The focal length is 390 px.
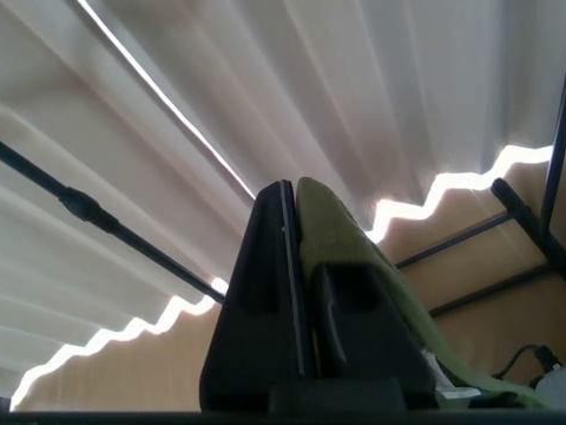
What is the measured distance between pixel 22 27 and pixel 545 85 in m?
1.137

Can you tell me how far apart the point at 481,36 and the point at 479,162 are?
1.410ft

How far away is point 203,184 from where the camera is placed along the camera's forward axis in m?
0.981

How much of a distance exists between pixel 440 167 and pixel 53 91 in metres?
1.020

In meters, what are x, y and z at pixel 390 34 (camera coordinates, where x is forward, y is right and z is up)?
(0.768, 0.210, 0.349)

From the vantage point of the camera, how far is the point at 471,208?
119.0 cm

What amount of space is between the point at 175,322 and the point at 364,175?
0.879 metres

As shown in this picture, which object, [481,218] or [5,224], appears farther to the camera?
[481,218]

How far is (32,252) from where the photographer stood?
1.003 metres

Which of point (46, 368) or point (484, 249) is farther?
point (46, 368)

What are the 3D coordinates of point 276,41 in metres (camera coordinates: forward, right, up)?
(0.714, -0.013, 0.315)

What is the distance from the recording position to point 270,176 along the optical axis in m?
0.990

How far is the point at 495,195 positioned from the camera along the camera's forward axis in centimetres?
117.5

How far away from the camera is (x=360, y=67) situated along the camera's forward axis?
2.641ft

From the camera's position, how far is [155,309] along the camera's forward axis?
1400 mm

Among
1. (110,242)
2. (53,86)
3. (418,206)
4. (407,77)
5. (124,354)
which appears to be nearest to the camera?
(53,86)

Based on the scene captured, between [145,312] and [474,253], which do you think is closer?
[474,253]

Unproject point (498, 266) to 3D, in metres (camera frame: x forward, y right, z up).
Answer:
(1.081, 0.584, -0.146)

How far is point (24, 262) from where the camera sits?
1.008 m

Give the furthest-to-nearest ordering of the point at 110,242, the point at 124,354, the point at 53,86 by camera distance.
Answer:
the point at 124,354 > the point at 110,242 > the point at 53,86

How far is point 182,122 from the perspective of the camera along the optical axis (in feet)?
2.561

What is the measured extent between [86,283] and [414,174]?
3.382ft

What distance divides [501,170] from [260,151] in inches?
29.70
